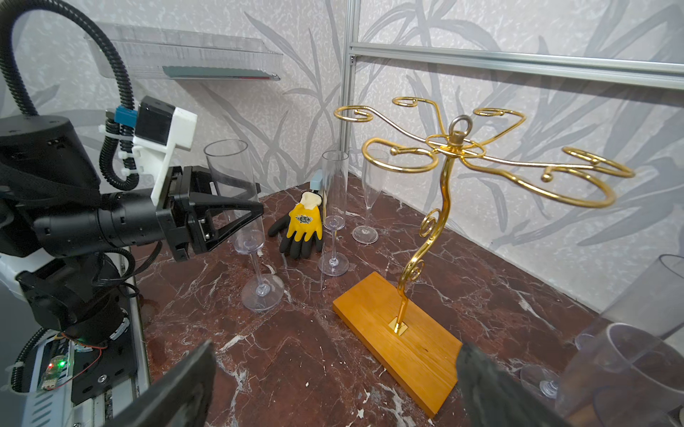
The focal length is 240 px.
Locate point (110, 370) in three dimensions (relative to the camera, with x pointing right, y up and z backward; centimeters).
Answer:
(-32.7, -21.3, -35.0)

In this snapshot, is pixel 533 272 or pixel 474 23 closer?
pixel 474 23

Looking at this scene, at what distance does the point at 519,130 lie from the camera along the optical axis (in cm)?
52.6

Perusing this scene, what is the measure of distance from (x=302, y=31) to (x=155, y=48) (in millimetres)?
380

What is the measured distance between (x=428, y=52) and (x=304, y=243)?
536 millimetres

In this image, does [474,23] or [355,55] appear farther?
[355,55]

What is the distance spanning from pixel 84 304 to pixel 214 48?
1.812ft

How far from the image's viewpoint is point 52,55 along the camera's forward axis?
44.5 centimetres

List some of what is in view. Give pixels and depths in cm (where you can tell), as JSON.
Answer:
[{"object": "table", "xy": [296, 351], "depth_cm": 39.4}, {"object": "wine glass rack", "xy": [442, 192]}]

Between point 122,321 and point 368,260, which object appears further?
point 368,260

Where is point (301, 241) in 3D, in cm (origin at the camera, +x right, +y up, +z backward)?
(-7.7, -5.8, -57.3)

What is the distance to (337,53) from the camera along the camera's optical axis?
2.588 ft

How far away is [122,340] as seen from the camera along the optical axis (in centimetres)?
38.6

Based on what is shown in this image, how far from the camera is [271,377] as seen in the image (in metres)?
0.363

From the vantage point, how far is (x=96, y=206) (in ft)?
0.796

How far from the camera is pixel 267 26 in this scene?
63.4 centimetres

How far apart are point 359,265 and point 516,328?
31.1cm

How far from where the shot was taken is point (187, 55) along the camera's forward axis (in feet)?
1.821
